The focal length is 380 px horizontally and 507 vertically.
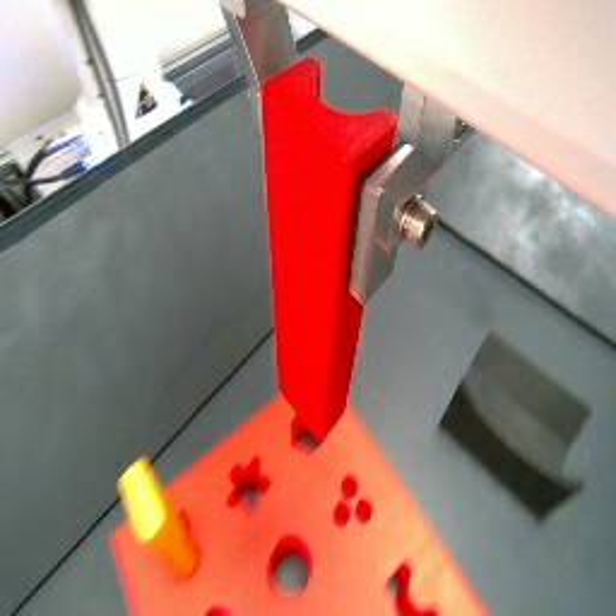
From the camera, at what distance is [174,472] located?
40.3 cm

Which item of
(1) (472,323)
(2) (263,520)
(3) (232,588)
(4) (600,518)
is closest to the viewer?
(3) (232,588)

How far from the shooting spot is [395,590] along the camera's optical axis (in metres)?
0.340

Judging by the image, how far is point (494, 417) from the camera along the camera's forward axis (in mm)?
430

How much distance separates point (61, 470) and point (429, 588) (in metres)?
0.345

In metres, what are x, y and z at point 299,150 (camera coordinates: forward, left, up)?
(0.125, 0.000, 0.040)

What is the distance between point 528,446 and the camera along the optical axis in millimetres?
415

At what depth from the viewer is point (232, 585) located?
31.1 centimetres

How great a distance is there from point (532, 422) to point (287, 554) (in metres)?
0.298

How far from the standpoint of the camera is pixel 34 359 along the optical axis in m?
0.344

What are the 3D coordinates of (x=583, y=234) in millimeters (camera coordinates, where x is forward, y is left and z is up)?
(494, -374, 76)

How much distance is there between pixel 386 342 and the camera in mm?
485

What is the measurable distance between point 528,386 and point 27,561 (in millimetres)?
532

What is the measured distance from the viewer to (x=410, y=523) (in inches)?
13.19

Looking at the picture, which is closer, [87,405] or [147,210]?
[87,405]

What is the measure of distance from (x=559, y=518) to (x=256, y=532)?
31.2 centimetres

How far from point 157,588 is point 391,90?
58.2 centimetres

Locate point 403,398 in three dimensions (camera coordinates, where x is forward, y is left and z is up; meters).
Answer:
(0.449, -0.122, -0.078)

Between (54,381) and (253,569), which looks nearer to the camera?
(253,569)

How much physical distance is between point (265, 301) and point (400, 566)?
26.7cm

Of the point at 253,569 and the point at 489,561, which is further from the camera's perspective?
the point at 489,561

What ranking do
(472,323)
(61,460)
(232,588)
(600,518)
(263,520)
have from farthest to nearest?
(472,323) > (600,518) > (61,460) > (263,520) > (232,588)

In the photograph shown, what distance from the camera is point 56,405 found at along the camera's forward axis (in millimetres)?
355
